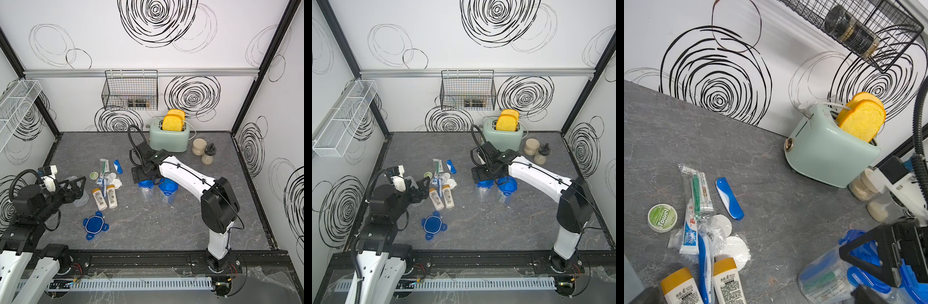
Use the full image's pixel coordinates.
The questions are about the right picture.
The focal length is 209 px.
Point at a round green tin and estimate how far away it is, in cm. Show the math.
Position in the image: (662, 218)
Edges: (648, 211), (674, 224)
Size in pixels = √((674 − 648)² + (224 − 211)²) = 29 px
Real size ≈ 4.7 cm
Distance from the camera = focal length × real size ÷ size in pixels = 209 × 4.7 ÷ 29 = 33.9 cm
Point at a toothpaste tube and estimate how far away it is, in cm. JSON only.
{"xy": [689, 236], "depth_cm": 33.6}
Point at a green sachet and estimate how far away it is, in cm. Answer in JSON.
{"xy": [700, 188], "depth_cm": 39.5}
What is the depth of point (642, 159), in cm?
40.5
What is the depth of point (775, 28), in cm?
51.0
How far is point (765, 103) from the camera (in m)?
0.654
